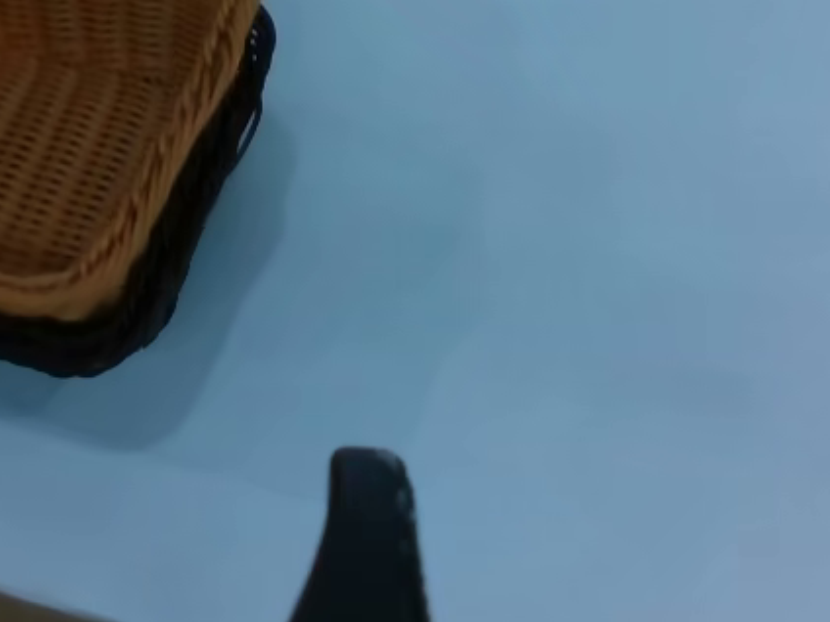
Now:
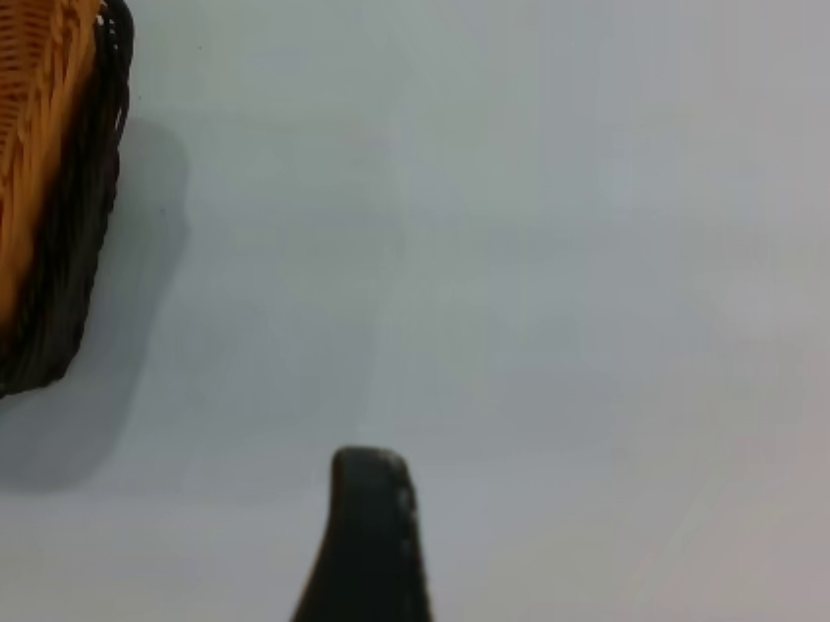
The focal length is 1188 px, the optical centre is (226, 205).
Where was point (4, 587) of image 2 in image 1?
[68, 533]
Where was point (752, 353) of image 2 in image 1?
[797, 463]
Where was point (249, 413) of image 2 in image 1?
[314, 420]
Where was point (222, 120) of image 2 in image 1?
[337, 131]
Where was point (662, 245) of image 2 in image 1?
[735, 341]
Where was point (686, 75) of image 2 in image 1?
[793, 177]
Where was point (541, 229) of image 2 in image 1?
[622, 302]
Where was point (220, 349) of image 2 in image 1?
[298, 354]
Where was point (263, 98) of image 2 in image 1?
[380, 118]
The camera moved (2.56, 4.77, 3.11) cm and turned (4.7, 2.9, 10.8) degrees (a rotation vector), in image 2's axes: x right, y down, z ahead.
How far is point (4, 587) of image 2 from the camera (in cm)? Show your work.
Same point in image 1: (68, 533)
Lens distortion: small
Corrected for the turn = (68, 533) rotated by (-4.7, -2.9, -10.8) degrees = (78, 673)
Parallax in y = 673 - 587 = 86 px
Pixels from centre = 673 - 205 = 468 px
Depth = (focal length · move down - pixels from centre · move ahead) / parallax = (1188 · 4.77 - 468 · 3.11) / 86 = (5666.76 - 1455.48) / 86 = 4211.28 / 86 = 49.0 cm
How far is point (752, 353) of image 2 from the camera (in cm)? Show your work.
Same point in image 1: (797, 463)
Lens distortion: small
Corrected for the turn = (797, 463) rotated by (-4.7, -2.9, -10.8) degrees = (781, 453)
Parallax in y = 453 - 353 = 100 px
Pixels from centre = 453 - 205 = 248 px
Depth = (focal length · move down - pixels from centre · move ahead) / parallax = (1188 · 4.77 - 248 · 3.11) / 100 = (5666.76 - 771.28) / 100 = 4895.48 / 100 = 49.0 cm
